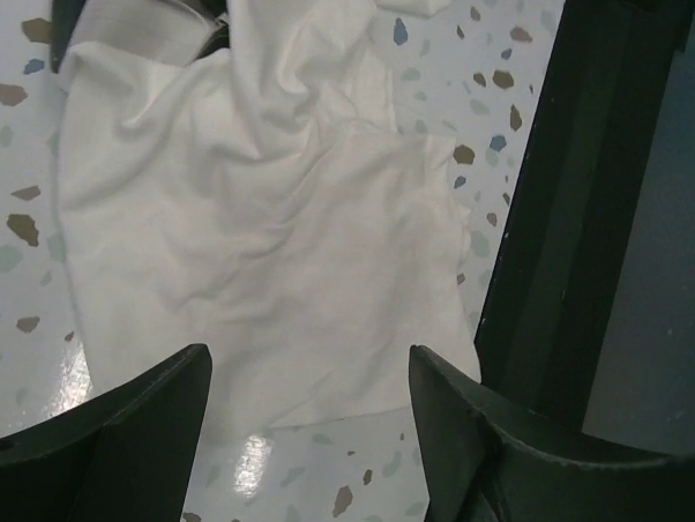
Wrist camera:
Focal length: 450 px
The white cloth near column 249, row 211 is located 0.139 m from the end effector's fingertips.
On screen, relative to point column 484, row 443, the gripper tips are higher.
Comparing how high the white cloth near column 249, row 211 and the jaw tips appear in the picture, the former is higher.
